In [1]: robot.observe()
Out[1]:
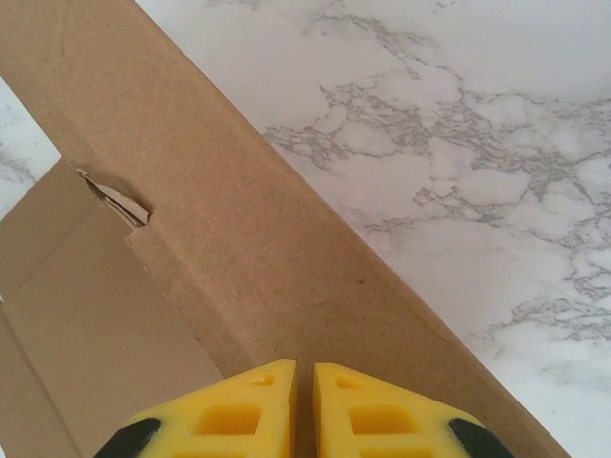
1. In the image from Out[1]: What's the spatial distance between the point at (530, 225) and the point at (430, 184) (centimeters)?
6.2
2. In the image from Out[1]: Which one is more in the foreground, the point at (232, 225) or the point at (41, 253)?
point at (232, 225)
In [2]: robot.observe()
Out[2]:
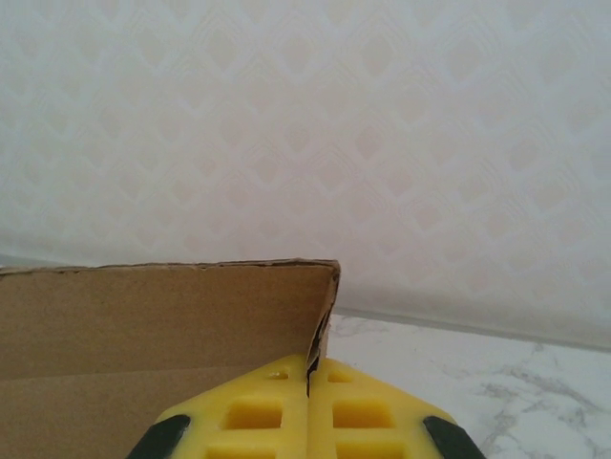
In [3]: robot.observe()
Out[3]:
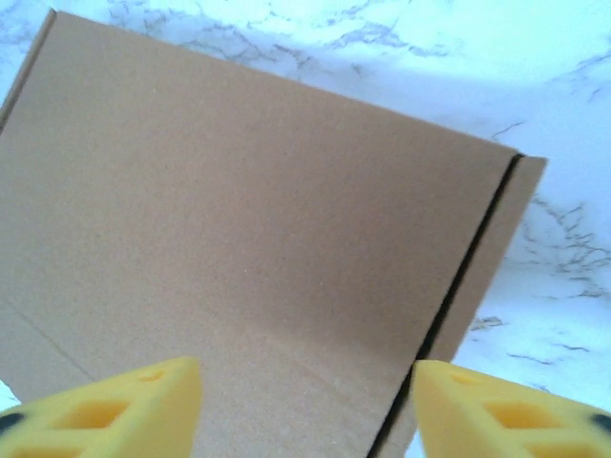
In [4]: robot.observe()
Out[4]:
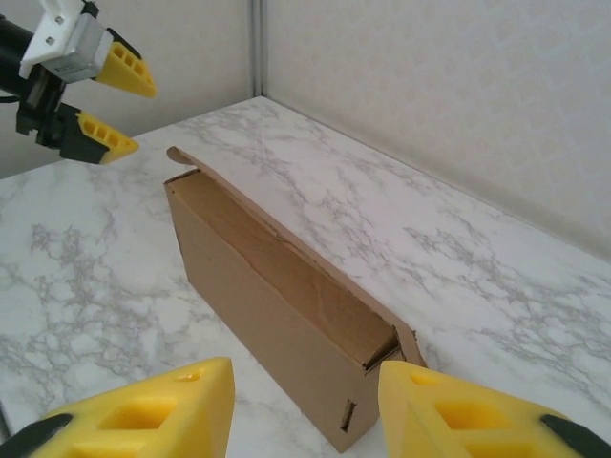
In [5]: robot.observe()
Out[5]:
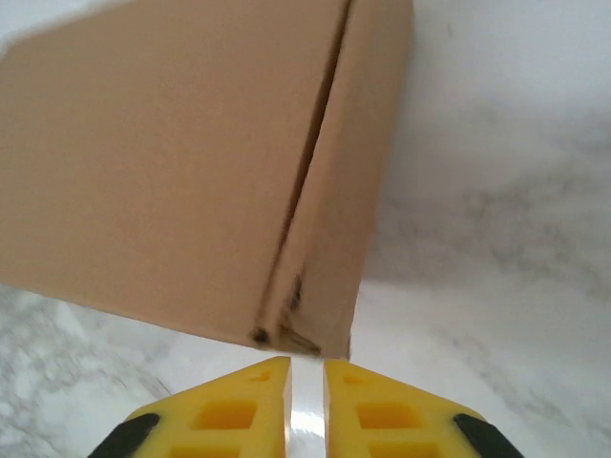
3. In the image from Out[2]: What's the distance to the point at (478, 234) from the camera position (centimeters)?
35.9
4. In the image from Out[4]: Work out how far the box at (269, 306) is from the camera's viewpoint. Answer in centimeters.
32.0
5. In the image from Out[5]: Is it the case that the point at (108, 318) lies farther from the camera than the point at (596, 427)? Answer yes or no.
yes
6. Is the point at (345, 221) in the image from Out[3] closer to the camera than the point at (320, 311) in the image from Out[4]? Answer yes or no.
yes
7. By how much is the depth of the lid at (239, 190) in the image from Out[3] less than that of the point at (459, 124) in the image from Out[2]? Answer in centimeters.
14.4
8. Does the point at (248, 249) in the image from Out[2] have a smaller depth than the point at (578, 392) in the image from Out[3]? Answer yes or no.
no
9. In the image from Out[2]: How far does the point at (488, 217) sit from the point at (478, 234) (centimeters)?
2.0
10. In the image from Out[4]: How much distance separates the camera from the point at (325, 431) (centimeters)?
35.3
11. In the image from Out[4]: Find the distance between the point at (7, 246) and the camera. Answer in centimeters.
52.5
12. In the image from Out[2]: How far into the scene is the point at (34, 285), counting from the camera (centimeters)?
10.2
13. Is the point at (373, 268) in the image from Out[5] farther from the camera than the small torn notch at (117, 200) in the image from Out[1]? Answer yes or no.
yes
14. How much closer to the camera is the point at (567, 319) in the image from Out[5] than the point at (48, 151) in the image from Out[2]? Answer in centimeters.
27.1
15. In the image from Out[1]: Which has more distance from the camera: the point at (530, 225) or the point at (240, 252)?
point at (530, 225)
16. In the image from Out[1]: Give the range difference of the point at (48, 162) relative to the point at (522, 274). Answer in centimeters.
9.6
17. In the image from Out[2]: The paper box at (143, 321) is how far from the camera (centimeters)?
10.9
